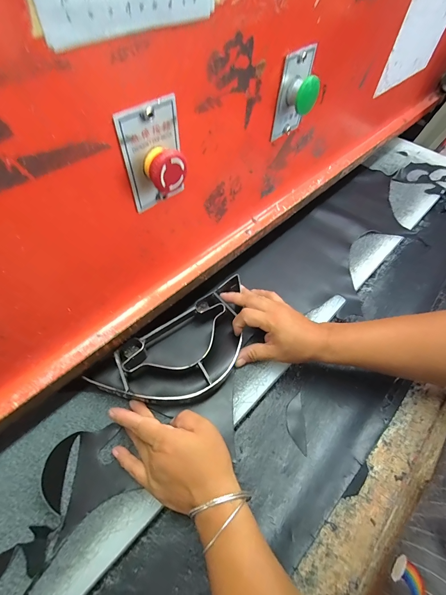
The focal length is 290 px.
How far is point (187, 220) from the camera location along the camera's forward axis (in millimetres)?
353

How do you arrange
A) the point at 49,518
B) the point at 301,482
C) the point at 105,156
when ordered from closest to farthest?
1. the point at 105,156
2. the point at 49,518
3. the point at 301,482

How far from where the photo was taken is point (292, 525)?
323mm

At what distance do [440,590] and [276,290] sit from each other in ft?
1.241

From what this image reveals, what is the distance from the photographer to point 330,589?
0.963ft

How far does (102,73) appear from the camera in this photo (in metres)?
0.194

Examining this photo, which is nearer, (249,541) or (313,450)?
(249,541)

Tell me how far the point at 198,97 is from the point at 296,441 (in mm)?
412

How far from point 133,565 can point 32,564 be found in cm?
9.9

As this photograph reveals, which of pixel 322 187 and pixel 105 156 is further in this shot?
pixel 322 187

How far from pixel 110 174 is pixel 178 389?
276mm

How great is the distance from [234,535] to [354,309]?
35.6 cm

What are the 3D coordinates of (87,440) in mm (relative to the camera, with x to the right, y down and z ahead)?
(-164, 173, 346)

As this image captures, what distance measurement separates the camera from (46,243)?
241 millimetres

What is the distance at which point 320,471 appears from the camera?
35.2 cm

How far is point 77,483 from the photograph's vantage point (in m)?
0.322

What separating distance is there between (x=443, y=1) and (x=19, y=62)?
2.230ft

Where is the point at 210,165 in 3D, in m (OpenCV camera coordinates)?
(-0.015, -0.150, 0.324)

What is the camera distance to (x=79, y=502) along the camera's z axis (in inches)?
12.26

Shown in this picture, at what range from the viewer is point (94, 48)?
0.182 metres

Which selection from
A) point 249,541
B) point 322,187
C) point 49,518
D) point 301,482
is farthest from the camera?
point 322,187

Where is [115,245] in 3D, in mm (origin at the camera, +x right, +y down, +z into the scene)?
(-111, -54, 296)

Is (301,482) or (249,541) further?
(301,482)
